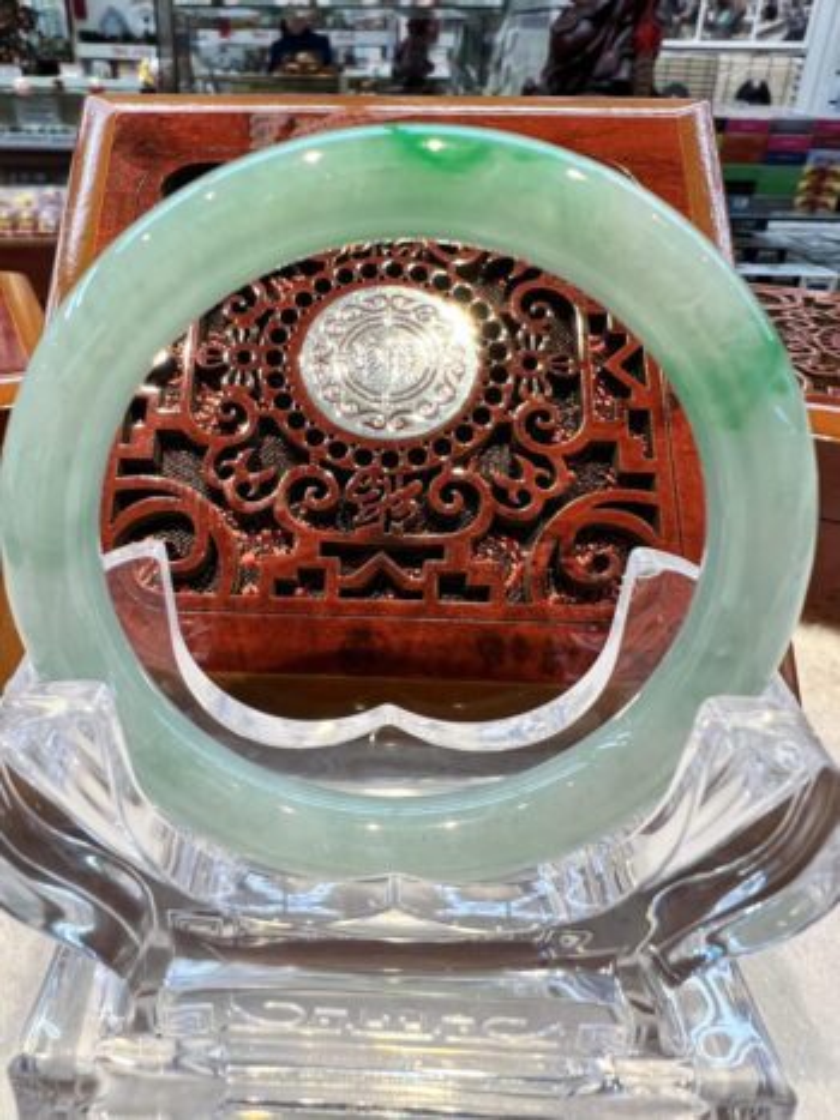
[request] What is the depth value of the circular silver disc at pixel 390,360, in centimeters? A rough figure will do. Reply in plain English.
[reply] The z-distance from the camera to the circular silver disc at pixel 390,360 is 21 centimeters.
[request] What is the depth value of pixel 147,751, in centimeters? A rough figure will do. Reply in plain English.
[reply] The z-distance from the camera to pixel 147,751 is 16 centimeters.
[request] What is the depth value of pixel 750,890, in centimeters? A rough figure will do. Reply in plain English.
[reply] The z-distance from the camera to pixel 750,890 is 16 centimeters.
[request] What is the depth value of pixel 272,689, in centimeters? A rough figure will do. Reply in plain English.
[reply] The z-distance from the camera to pixel 272,689 is 21 centimeters.
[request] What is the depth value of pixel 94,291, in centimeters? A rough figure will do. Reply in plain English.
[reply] The z-distance from the camera to pixel 94,291 is 15 centimeters.
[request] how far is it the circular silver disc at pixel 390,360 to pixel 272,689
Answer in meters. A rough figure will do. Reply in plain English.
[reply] The distance separating the circular silver disc at pixel 390,360 and pixel 272,689 is roughly 0.05 meters.
